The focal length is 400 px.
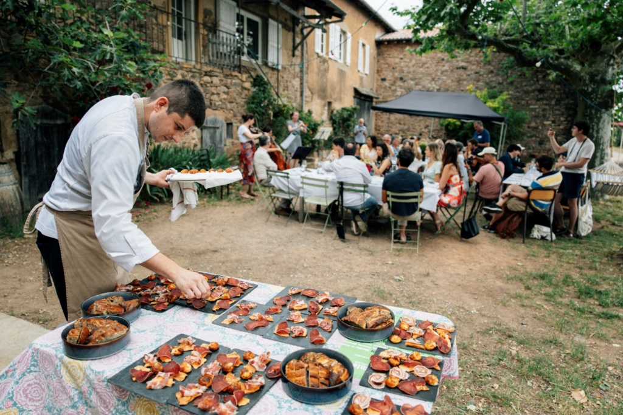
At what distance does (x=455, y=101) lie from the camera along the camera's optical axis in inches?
467

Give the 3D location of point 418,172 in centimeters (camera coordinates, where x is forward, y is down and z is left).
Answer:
(830, -73, -220)

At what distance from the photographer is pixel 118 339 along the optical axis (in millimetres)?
1538

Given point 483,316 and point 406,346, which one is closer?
point 406,346

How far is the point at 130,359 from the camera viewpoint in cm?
153

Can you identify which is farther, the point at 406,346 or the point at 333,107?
the point at 333,107

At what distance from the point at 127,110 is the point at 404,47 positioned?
22524 mm

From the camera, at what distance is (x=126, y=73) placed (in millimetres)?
7055

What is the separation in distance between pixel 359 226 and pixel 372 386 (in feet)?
19.1

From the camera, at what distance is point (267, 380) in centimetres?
141

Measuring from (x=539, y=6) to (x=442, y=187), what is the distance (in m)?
7.95

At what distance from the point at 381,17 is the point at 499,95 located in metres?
7.46

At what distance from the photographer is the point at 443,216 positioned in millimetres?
8133

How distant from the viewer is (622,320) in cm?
403

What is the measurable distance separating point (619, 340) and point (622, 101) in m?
8.39

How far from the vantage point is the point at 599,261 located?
5.74 meters

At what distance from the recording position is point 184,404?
50.1 inches

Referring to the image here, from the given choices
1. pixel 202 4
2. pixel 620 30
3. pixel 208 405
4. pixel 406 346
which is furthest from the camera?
pixel 202 4

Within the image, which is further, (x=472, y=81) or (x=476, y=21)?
(x=472, y=81)

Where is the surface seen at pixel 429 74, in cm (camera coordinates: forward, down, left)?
(2114, -699, -621)

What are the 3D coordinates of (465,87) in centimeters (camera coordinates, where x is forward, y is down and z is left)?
(2028, -603, -773)

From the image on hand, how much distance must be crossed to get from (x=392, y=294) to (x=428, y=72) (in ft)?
63.1

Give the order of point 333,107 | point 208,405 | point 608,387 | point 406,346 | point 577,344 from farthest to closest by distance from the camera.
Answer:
point 333,107 > point 577,344 > point 608,387 > point 406,346 > point 208,405
